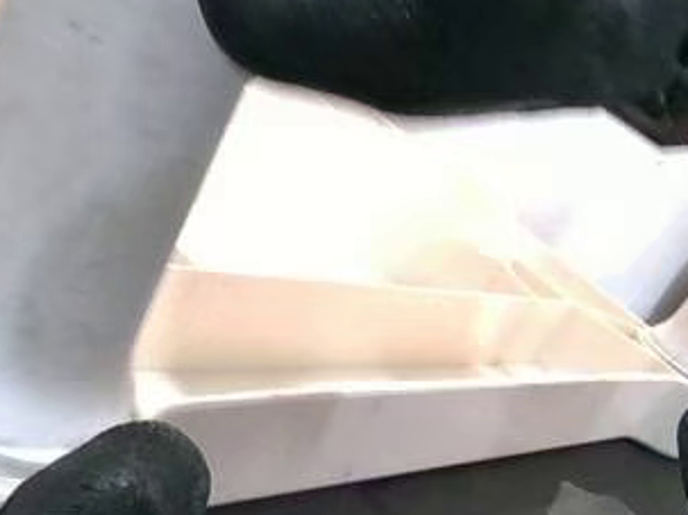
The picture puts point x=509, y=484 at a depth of 39.1 centimetres.
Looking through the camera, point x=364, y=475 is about 32.5 centimetres away.
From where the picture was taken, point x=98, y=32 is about 15.5 centimetres away.
